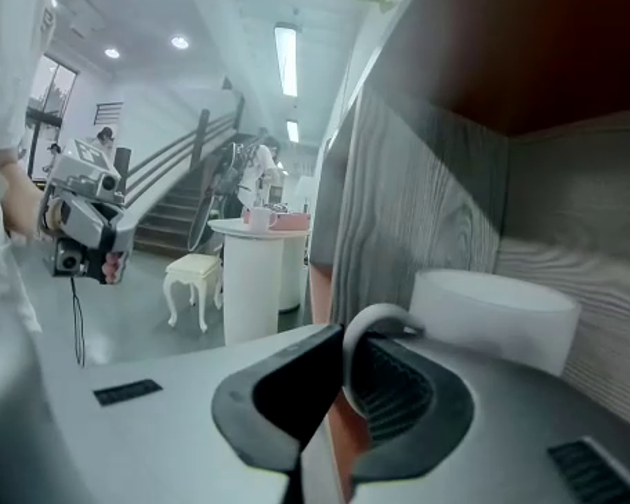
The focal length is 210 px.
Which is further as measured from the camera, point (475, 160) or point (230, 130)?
point (230, 130)

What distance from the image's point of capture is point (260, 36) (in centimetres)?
151.1

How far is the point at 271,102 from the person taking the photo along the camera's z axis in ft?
9.843

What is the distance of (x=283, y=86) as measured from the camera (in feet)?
6.701

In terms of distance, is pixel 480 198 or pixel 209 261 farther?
pixel 209 261

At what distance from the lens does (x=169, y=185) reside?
11.149ft

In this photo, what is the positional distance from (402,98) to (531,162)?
4.22 inches

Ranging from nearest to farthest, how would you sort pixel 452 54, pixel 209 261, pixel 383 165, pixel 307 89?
1. pixel 452 54
2. pixel 383 165
3. pixel 209 261
4. pixel 307 89

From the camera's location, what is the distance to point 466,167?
0.113m

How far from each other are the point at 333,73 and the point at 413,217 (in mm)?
2781

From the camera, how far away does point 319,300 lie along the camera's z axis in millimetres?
273

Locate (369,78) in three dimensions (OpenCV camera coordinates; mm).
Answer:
(28, -101, 93)

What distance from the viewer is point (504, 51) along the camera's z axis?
1.57 inches

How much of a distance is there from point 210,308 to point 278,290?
813 millimetres

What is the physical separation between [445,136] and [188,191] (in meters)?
4.314

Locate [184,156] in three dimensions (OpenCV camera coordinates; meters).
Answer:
(-2.526, -1.688, 3.477)

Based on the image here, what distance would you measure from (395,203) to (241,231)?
2.721ft

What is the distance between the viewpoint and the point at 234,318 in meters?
1.032

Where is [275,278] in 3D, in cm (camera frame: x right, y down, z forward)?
(-19.8, 13.2, 106.6)

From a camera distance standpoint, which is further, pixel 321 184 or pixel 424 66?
pixel 321 184

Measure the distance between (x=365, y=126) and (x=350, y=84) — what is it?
139.5 centimetres

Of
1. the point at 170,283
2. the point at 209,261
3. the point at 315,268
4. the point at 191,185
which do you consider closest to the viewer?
the point at 315,268

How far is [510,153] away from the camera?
4.26 inches
